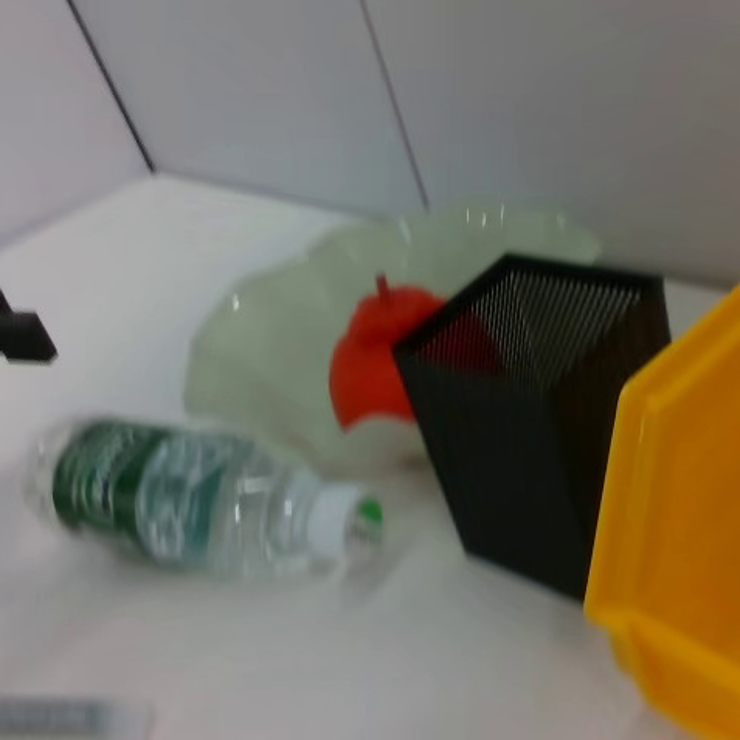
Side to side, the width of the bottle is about 2.3 inches.
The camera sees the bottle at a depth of 15.6 inches.
